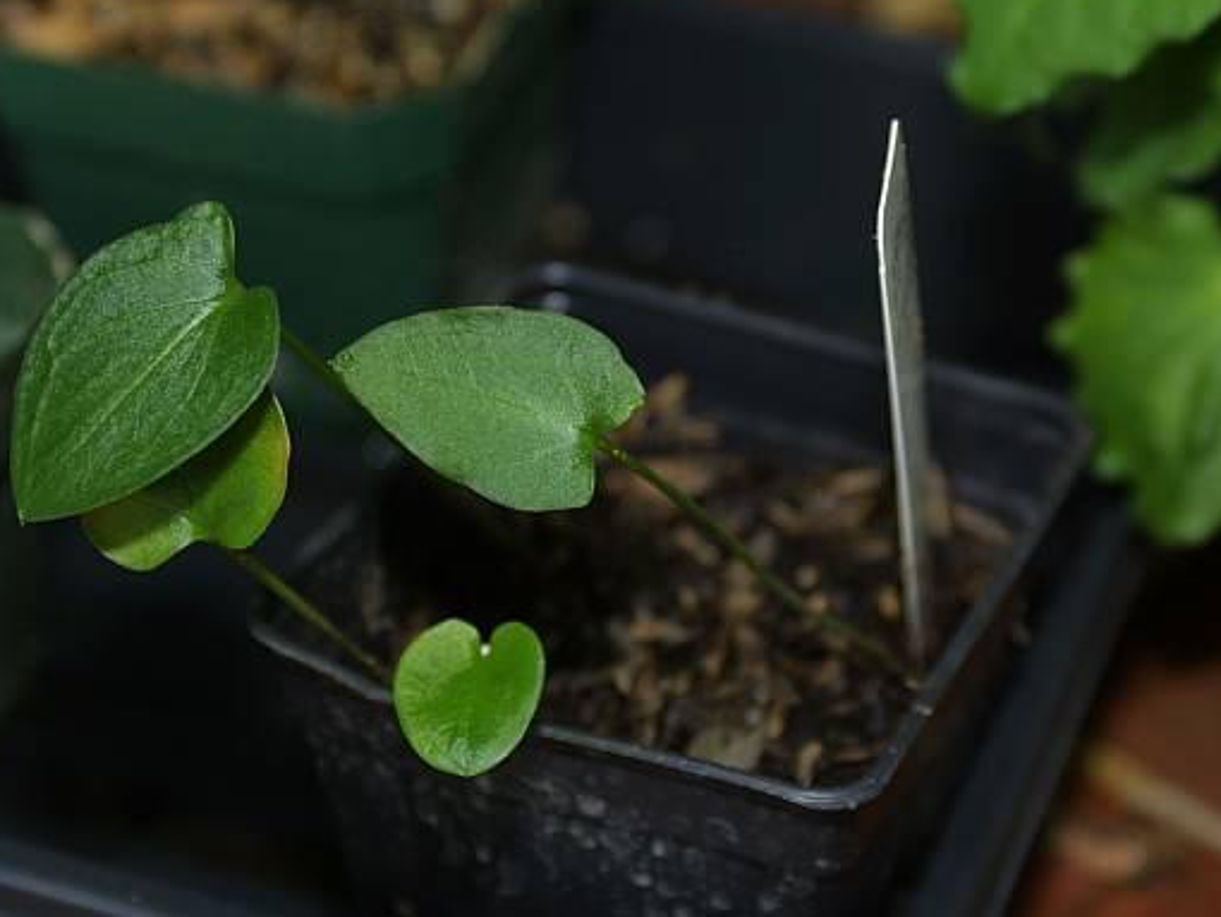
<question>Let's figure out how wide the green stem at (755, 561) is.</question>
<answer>0.2cm.</answer>
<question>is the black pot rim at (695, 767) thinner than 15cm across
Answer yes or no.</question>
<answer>Yes.</answer>
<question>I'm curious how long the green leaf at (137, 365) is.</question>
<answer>4.6cm.</answer>
